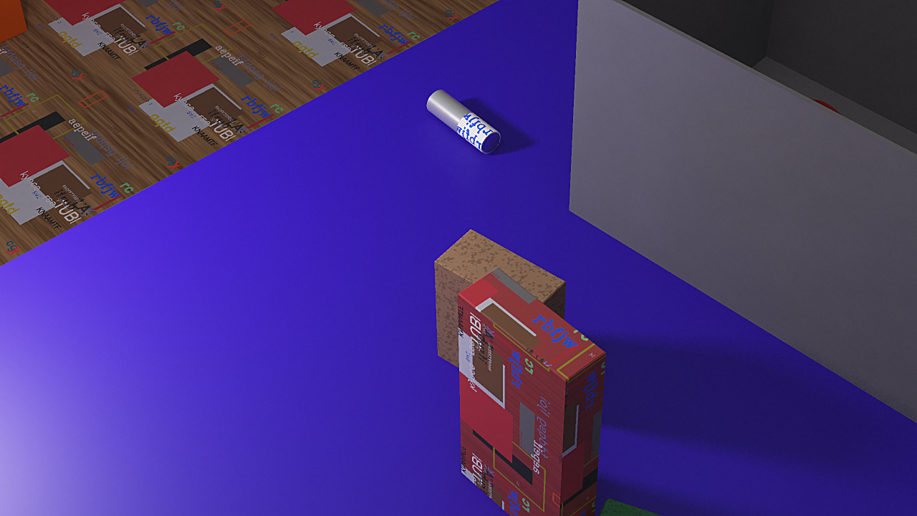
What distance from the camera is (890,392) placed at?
1.189m

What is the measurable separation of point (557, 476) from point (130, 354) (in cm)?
36.0

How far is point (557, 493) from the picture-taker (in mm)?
1066

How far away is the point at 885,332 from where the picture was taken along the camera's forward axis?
115.9 cm

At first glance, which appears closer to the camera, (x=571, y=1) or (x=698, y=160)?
(x=698, y=160)

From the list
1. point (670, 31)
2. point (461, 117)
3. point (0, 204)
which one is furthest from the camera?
point (0, 204)

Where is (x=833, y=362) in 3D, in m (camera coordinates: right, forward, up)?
(0.267, 1.215, -0.074)

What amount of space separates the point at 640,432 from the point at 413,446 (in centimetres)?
15.8

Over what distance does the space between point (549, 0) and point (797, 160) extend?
1.506ft

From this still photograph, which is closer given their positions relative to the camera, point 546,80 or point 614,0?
point 614,0

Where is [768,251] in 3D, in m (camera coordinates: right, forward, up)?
(0.218, 1.198, 0.005)

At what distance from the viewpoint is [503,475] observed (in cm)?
111.3

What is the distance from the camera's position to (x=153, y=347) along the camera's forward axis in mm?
1247

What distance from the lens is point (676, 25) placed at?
4.313ft

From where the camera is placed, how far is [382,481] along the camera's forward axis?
1.159 m

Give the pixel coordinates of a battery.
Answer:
(463, 121)

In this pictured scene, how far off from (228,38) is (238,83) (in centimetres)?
11.3

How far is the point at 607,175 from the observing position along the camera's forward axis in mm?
1281
